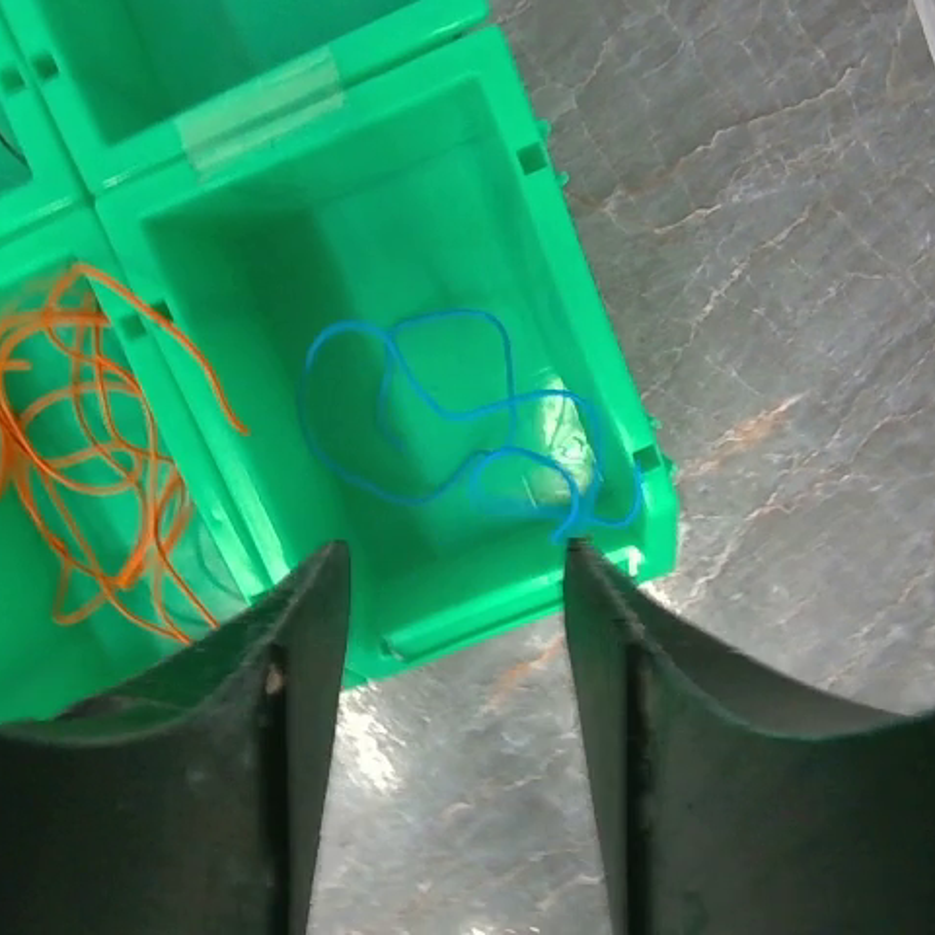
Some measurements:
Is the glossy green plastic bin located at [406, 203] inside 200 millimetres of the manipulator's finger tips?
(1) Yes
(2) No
1
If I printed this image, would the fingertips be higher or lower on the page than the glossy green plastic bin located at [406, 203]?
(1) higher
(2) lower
2
